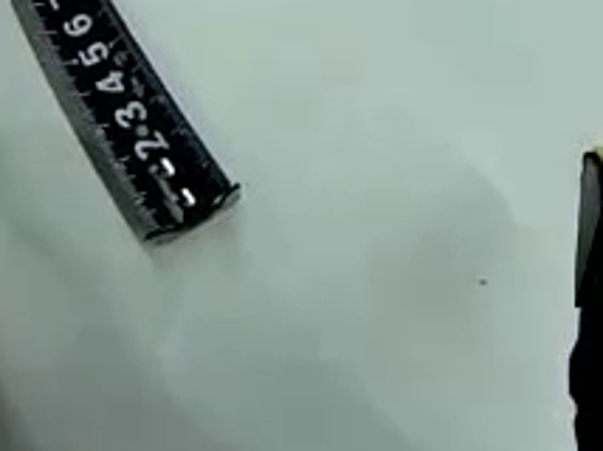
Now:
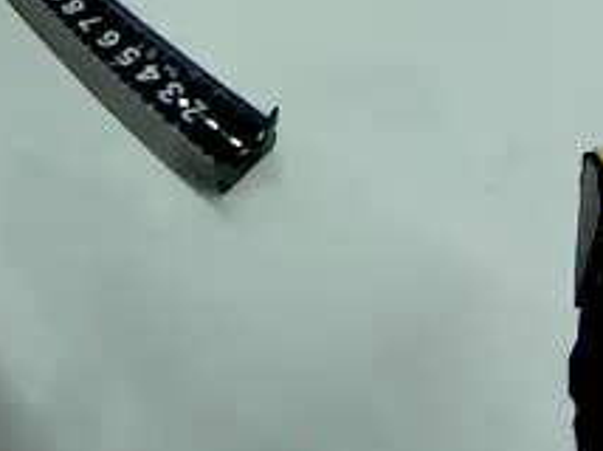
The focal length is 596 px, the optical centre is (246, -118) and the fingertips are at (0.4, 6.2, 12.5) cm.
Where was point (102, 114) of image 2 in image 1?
[60, 113]
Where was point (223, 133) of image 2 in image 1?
[177, 183]
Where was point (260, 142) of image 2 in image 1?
[215, 205]
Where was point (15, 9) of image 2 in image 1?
out of view
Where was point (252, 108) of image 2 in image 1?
[215, 165]
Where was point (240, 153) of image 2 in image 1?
[188, 214]
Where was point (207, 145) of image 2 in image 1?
[150, 198]
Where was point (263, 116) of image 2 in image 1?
[224, 181]
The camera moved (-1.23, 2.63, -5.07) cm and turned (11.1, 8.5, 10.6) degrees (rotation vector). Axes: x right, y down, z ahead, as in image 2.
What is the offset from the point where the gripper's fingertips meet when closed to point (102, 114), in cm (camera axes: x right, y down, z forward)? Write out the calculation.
Match in image 1: (60, 113)
Lens distortion: large, but it has little effect on this depth
Without the rotation = (60, 113) rotated by (-11.1, -8.5, -10.6) degrees = (-3, 324)
Parallax in y = 324 - 114 = 210 px
Pixels from centre = 324 - (-118) = 442 px
Depth = (focal length · move down - pixels from centre · move ahead) / parallax = (596 · 2.63 - 442 · (-5.07)) / 210 = (1567.48 - (-2240.94)) / 210 = 3808.42 / 210 = 18.1 cm
Right of the camera ≈ -4.7 cm
Down from the camera ≈ 7.6 cm
From the fingertips = (right, down, depth) - fingertips = (-4.7, 7.6, 18.1) - (0.4, 6.2, 12.5) = (-5.1, 1.4, 5.6) cm
Would the fingertips close on that exact spot? no
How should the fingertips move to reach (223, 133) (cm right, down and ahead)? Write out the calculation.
Match in image 1: (177, 183)
Lens distortion: large, but it has little effect on this depth
Without the rotation = (177, 183) rotated by (-11.1, -8.5, -10.6) degrees = (148, 373)
Parallax in y = 373 - 133 = 240 px
Pixels from centre = 373 - (-118) = 491 px
Depth = (focal length · move down - pixels from centre · move ahead) / parallax = (596 · 2.63 - 491 · (-5.07)) / 240 = (1567.48 - (-2489.37)) / 240 = 4056.85 / 240 = 16.9 cm
Right of the camera ≈ -0.7 cm
Down from the camera ≈ 7.6 cm
From the fingertips = (right, down, depth) - fingertips = (-0.7, 7.6, 16.9) - (0.4, 6.2, 12.5) = (-1.1, 1.4, 4.4) cm
Would the fingertips close on that exact spot? no
